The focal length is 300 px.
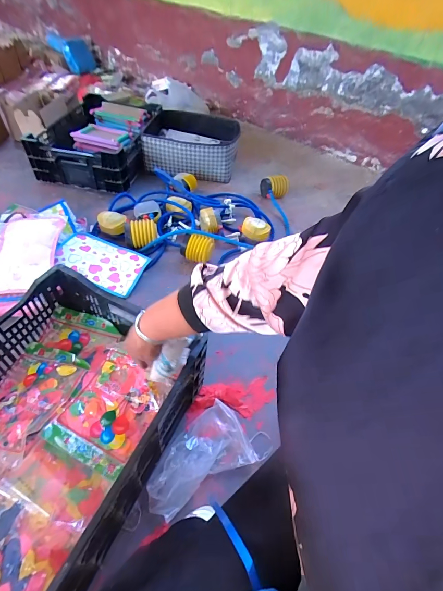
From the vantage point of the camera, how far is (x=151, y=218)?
3.798 ft

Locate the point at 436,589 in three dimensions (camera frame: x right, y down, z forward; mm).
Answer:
(89, 121, 125)

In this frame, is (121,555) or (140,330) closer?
(140,330)

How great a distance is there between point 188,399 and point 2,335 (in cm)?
41.9

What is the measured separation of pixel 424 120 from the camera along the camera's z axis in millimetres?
1408

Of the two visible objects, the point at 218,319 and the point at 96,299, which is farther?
the point at 96,299

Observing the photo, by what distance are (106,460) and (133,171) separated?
128.9cm

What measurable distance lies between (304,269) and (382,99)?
5.517 feet

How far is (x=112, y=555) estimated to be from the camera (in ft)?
1.832

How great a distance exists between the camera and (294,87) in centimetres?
171.7

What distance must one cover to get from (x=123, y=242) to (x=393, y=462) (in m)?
1.075

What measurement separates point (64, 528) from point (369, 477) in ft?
1.780

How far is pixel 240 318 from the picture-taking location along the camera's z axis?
15.53 inches

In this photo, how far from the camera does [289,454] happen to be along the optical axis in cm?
20.0

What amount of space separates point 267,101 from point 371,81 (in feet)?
2.061

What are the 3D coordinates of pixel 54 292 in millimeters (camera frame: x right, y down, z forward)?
(-402, -7, 729)

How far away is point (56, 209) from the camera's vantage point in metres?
1.144

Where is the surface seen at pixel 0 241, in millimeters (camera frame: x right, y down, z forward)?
(-704, -172, 966)

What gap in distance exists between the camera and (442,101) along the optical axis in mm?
1349

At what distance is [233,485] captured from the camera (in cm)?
64.3

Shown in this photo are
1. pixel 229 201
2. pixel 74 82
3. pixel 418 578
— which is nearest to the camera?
pixel 418 578

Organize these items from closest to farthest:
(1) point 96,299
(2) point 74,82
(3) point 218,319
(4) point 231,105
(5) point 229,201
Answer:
(3) point 218,319 < (1) point 96,299 < (5) point 229,201 < (2) point 74,82 < (4) point 231,105

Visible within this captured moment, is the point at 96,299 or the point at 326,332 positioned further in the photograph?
the point at 96,299
